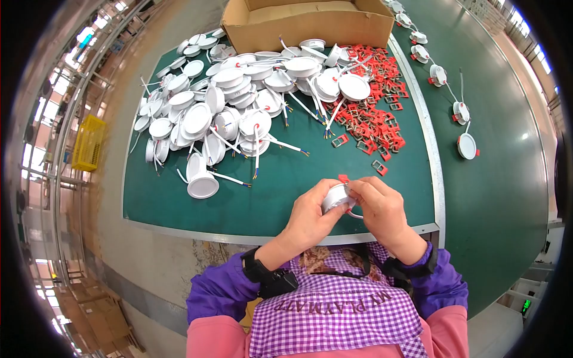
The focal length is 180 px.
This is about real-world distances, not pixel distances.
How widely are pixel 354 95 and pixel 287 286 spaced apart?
1.306 feet

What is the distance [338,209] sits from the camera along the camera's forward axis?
0.274m

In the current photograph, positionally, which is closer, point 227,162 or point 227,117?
point 227,117

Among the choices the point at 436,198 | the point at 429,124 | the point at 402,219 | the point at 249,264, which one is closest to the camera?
the point at 402,219

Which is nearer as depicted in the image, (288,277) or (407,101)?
(288,277)

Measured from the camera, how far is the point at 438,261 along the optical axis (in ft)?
0.682

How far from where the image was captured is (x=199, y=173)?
1.202ft

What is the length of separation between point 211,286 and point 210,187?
8.35 inches

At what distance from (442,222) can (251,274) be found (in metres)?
0.435

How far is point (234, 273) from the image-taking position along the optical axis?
24.5 cm

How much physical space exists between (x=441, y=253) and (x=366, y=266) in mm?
162

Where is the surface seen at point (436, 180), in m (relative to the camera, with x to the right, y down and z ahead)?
(0.347, 0.012, 0.336)

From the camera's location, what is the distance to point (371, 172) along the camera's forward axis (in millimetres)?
362

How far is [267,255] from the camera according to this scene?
25.3cm

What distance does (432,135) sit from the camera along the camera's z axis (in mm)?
357

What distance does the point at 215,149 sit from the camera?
0.377 m

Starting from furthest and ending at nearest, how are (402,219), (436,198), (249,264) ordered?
(436,198), (249,264), (402,219)

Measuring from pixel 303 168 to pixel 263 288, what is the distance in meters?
0.249

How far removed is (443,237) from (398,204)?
0.285m

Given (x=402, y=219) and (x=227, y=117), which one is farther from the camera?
(x=227, y=117)

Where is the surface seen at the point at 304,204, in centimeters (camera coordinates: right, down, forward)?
(1.9, 4.0, 25.5)

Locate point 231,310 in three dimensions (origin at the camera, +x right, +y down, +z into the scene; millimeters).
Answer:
(-98, 223, 233)

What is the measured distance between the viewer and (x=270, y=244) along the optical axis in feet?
0.856
